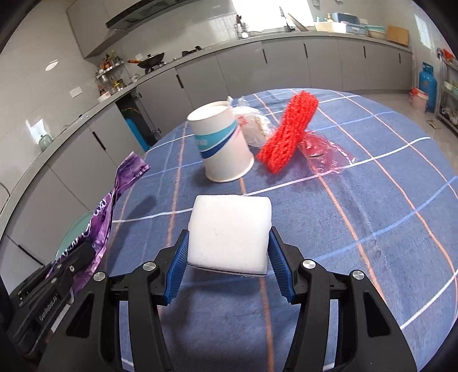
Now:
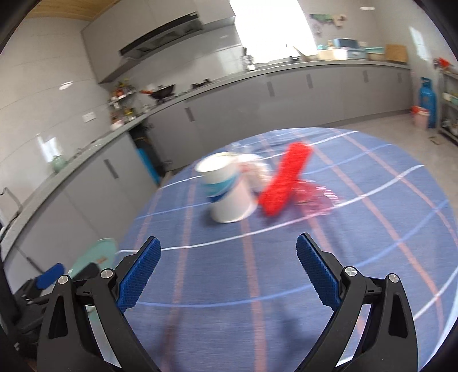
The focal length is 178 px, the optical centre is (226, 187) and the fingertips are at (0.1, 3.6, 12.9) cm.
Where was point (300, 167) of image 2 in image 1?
[306, 119]
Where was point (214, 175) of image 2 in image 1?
[208, 124]
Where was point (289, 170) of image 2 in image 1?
[294, 121]
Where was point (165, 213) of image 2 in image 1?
[152, 176]
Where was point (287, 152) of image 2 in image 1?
[290, 103]
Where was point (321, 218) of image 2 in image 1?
[331, 178]
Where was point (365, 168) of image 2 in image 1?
[373, 131]
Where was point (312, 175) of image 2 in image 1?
[317, 132]
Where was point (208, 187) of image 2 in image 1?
[201, 139]
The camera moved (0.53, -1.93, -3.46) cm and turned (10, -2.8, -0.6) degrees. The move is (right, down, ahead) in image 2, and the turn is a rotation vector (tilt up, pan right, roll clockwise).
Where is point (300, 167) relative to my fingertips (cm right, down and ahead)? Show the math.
In image 1: (306, 119)
Lens distortion: too large to triangulate
Depth ~ 22.2 cm
Right of the camera ~ 9.9 cm
Down from the camera ~ -2.7 cm
From the fingertips = (right, down, depth) - fingertips = (9.9, -2.7, 22.2) - (0.1, 3.6, 12.9) = (9.8, -6.3, 9.3) cm
Would the fingertips close on that exact spot? no
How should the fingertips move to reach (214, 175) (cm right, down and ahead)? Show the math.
In image 1: (208, 124)
Lens distortion: too large to triangulate
Depth ~ 22.6 cm
Right of the camera = (x - centre x) * depth / focal length = (214 - 226) * 22.6 / 178 = -1.5 cm
Down from the camera = (y - centre y) * depth / focal length = (175 - 187) * 22.6 / 178 = -1.5 cm
From the fingertips = (right, down, depth) - fingertips = (-1.5, -1.5, 22.6) - (0.1, 3.6, 12.9) = (-1.6, -5.1, 9.7) cm
Would the fingertips close on that exact spot? no
